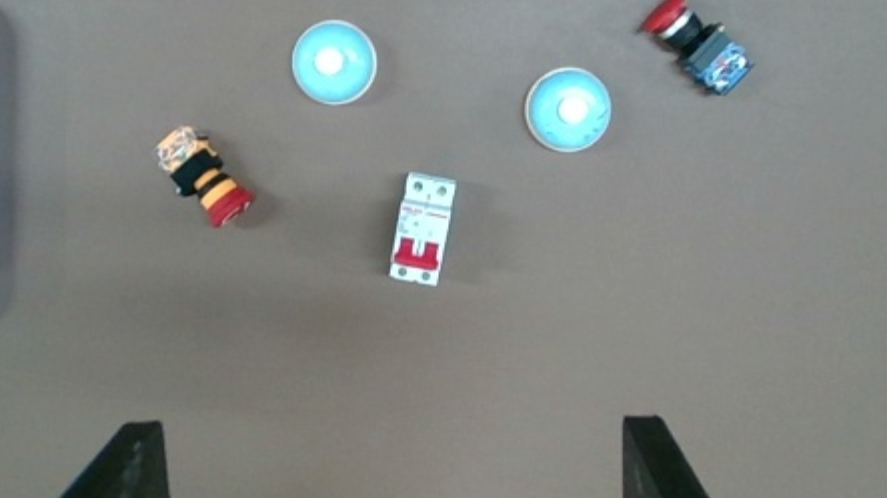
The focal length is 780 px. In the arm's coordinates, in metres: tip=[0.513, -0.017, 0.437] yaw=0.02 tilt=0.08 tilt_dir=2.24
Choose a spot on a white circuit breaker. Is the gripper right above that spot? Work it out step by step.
White circuit breaker: at (429, 197)
Going straight down, the gripper lands at: (451, 202)
Gap right in the picture ~ -0.016 m
Gap up in the picture ~ 0.004 m
Picture right, in the arm's axes = (cos(yaw), sin(yaw)) = (cos(0.02), sin(0.02)) = (1.000, 0.020)
Picture up, in the arm's axes = (-sin(yaw), cos(yaw)) = (-0.020, 1.000)
Move = gap right * picture right + gap up * picture up = -0.016 * (1.000, 0.020) + 0.004 * (-0.020, 1.000) = (-0.016, 0.004) m
Target = tip + move = (0.513, -0.017) + (-0.016, 0.004) = (0.497, -0.013) m
Length of the move = sqrt((-0.016)**2 + 0.004**2) = 0.016 m
Lined up (within 0.02 m)? 0.016 < 0.02, so yes
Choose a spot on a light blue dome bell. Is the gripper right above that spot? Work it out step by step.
Light blue dome bell: at (335, 59)
Going straight down, the gripper lands at: (451, 202)
Gap right in the picture ~ -0.082 m
Gap up in the picture ~ 0.105 m
Picture right, in the arm's axes = (cos(yaw), sin(yaw)) = (cos(0.02), sin(0.02)) = (1.000, 0.020)
Picture up, in the arm's axes = (-sin(yaw), cos(yaw)) = (-0.020, 1.000)
Move = gap right * picture right + gap up * picture up = -0.082 * (1.000, 0.020) + 0.105 * (-0.020, 1.000) = (-0.084, 0.103) m
Target = tip + move = (0.513, -0.017) + (-0.084, 0.103) = (0.429, 0.086) m
Length of the move = sqrt((-0.084)**2 + 0.103**2) = 0.133 m
Lined up (within 0.02 m)? 0.133 >= 0.02, so no
